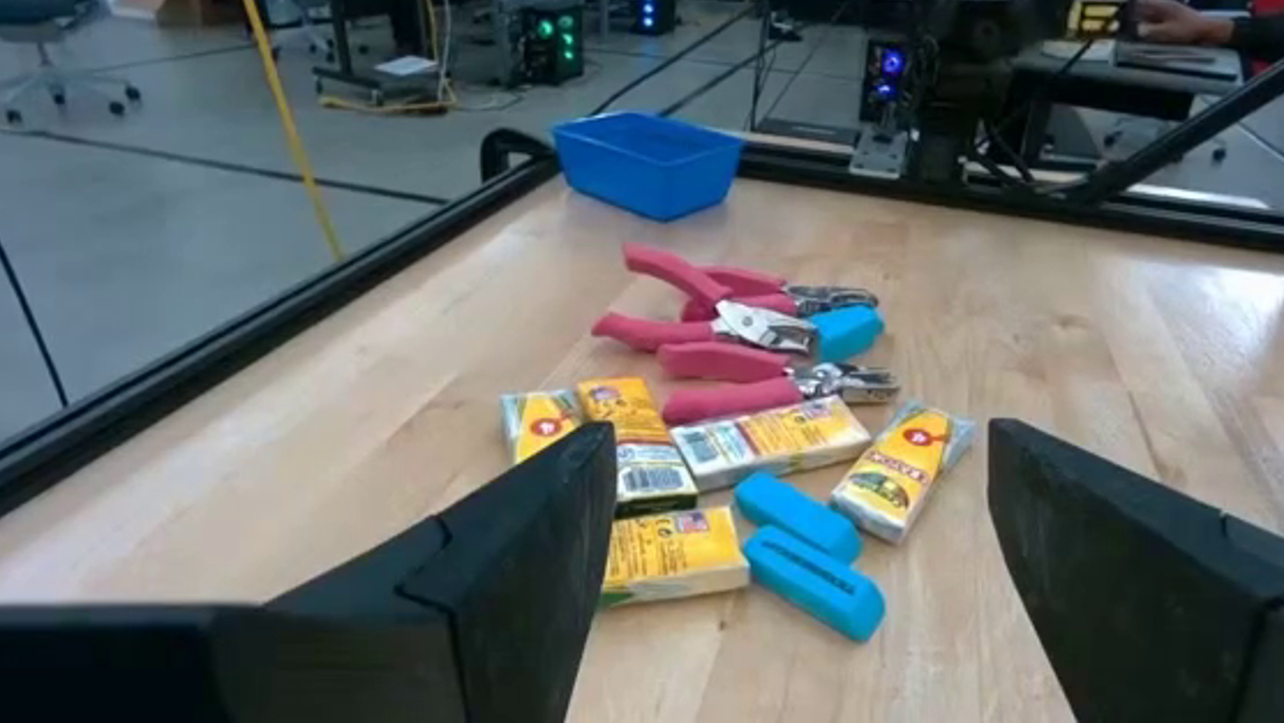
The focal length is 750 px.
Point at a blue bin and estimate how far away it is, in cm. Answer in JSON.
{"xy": [652, 165], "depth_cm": 60.4}
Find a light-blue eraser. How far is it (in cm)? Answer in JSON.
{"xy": [795, 569], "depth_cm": 28.7}
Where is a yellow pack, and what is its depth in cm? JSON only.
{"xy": [922, 442], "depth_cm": 35.8}
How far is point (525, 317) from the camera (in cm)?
47.3
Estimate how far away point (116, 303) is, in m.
2.104
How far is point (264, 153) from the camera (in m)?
3.302
